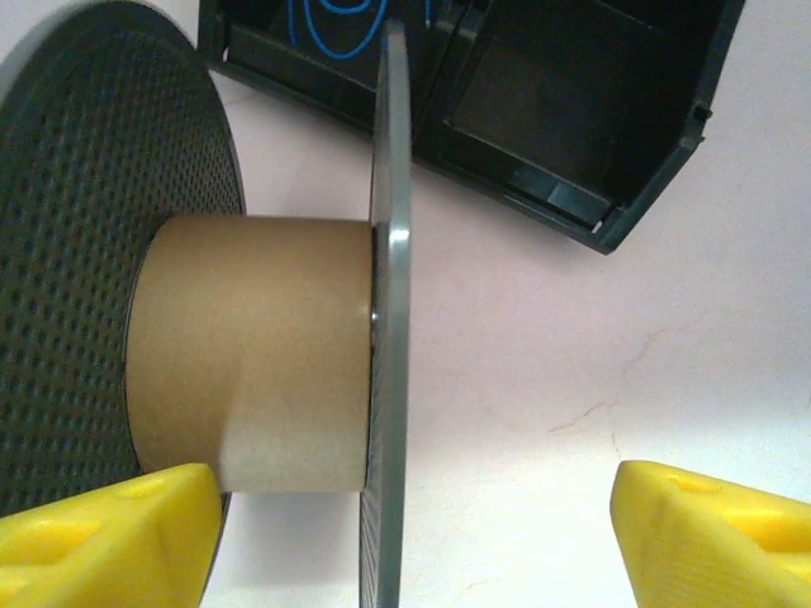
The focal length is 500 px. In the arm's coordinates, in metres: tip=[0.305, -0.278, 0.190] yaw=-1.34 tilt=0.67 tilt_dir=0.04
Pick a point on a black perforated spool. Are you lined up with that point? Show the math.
Black perforated spool: pixel (114, 253)
Spot straight below the gripper: (414, 488)
Gap right in the picture: about -0.068 m
Gap up in the picture: about 0.051 m
Picture right, in the arm's axes = (cos(yaw), sin(yaw)) = (cos(-1.34), sin(-1.34)) = (0.229, -0.973)
Picture up, in the arm's axes = (-sin(yaw), cos(yaw)) = (0.973, 0.229)
Move = gap right * picture right + gap up * picture up = -0.068 * (0.229, -0.973) + 0.051 * (0.973, 0.229) = (0.034, 0.078) m
Goal = tip + move = (0.305, -0.278) + (0.034, 0.078) = (0.339, -0.200) m
Distance to move = sqrt(0.034^2 + 0.078^2) = 0.085 m
Lined up (within 0.02 m)? 0.085 >= 0.02, so no
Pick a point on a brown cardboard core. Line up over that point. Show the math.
Brown cardboard core: pixel (254, 355)
Spot straight below the gripper: (414, 488)
Gap right in the picture: about -0.037 m
Gap up in the picture: about 0.028 m
Picture right, in the arm's axes = (cos(yaw), sin(yaw)) = (cos(-1.34), sin(-1.34)) = (0.229, -0.973)
Picture up, in the arm's axes = (-sin(yaw), cos(yaw)) = (0.973, 0.229)
Move = gap right * picture right + gap up * picture up = -0.037 * (0.229, -0.973) + 0.028 * (0.973, 0.229) = (0.019, 0.042) m
Goal = tip + move = (0.305, -0.278) + (0.019, 0.042) = (0.324, -0.236) m
Distance to move = sqrt(0.019^2 + 0.042^2) = 0.046 m
Lined up before the move (within 0.02 m)? 0.046 >= 0.02, so no
